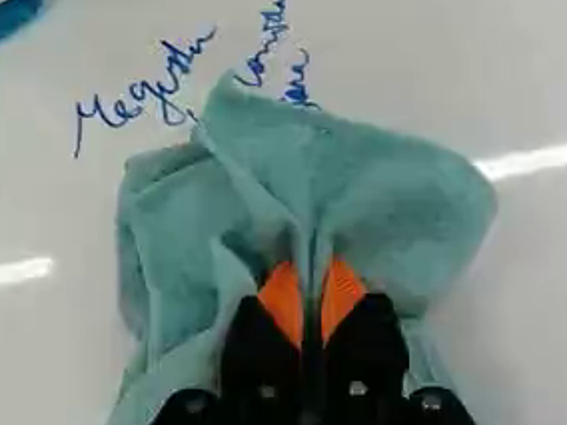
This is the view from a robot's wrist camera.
550 millimeters — is the surface at (106, 252) closer than that to the camera? Answer yes or no.
yes
Estimate the camera's range to the surface at (46, 58). A rough figure will do.
296 millimeters
I need the actual distance from the surface at (288, 242) to the surface at (360, 358), not the on-screen one. A rough figure will do.
61 millimeters
